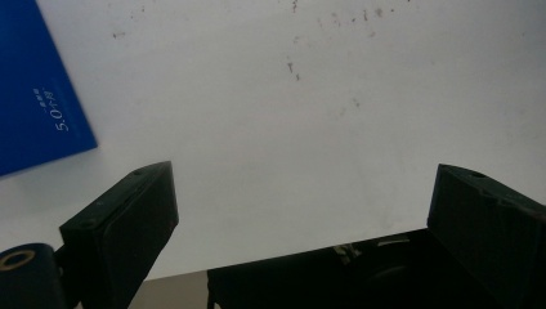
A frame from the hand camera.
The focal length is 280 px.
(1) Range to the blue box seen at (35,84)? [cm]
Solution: Roughly 20.2 centimeters from the viewpoint.
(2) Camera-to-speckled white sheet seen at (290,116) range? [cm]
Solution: 23.1 centimeters.
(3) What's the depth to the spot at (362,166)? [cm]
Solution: That's 23.7 centimeters.
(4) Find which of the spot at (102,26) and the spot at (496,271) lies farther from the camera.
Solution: The spot at (102,26), by depth.
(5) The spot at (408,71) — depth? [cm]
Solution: Roughly 21.7 centimeters from the viewpoint.
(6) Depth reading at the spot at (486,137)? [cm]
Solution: 22.4 centimeters.
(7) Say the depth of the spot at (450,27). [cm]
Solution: Maybe 20.8 centimeters.
